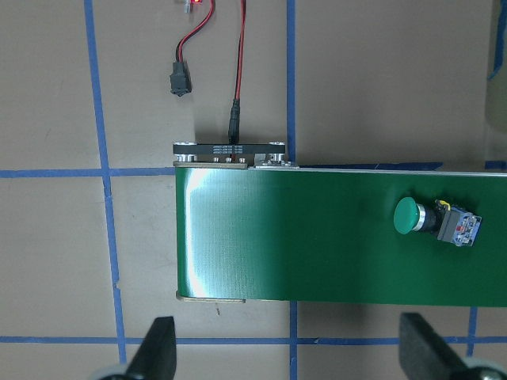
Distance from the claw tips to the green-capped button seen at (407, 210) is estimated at 26.6 cm.
